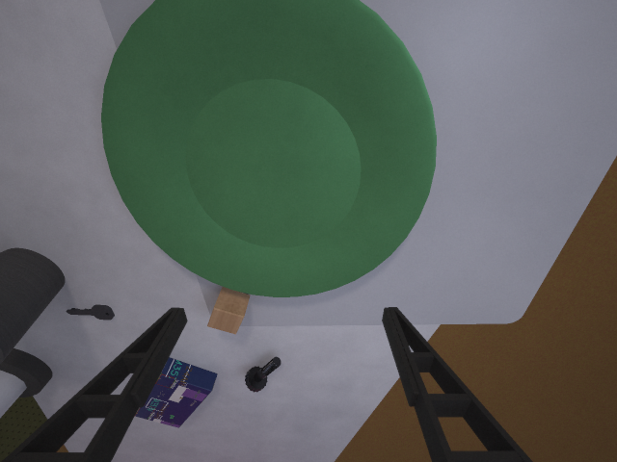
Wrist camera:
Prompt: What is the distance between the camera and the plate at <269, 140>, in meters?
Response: 0.190 m.

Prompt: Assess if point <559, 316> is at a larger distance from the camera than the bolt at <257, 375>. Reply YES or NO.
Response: YES.

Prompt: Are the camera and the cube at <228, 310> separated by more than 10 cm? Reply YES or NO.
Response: YES.

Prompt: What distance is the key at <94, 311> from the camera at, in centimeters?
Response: 29.3 cm.

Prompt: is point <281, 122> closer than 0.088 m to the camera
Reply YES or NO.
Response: NO.

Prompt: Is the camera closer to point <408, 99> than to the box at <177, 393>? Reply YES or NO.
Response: YES.

